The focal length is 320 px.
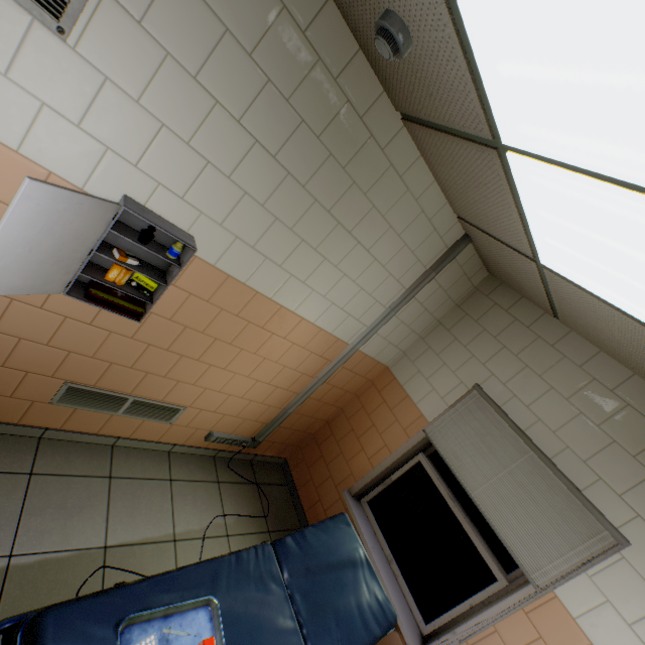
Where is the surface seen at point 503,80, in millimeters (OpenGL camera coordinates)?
(603, 808, -1075)

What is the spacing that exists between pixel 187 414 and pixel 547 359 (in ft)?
10.3

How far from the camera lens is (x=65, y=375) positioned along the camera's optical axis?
2.16 m

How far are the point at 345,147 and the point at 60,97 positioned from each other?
1.38 meters

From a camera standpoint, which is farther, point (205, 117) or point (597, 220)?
point (205, 117)

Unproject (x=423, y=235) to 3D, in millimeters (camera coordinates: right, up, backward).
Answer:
(829, 714, -2641)

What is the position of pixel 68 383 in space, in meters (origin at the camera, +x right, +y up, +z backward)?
(-1.74, -0.42, -2.20)

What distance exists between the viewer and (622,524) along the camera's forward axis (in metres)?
2.10

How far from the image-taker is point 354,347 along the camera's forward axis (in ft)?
10.3

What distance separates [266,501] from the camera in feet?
11.4

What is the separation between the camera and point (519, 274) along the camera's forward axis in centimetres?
256

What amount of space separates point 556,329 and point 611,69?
2.46m

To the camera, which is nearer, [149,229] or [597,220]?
[597,220]

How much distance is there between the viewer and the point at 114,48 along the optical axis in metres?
1.33

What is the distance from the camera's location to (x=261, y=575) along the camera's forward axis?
1.92 metres

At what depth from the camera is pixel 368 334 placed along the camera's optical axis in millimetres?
3088

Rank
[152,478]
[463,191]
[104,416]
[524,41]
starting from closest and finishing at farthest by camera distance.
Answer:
1. [524,41]
2. [463,191]
3. [104,416]
4. [152,478]

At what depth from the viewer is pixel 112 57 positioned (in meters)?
1.34

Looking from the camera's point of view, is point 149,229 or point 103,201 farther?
point 149,229

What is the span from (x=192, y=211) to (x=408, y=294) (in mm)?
1932

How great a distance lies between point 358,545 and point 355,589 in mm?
284

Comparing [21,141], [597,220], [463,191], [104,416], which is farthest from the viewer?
[104,416]

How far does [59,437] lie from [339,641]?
2.39 m
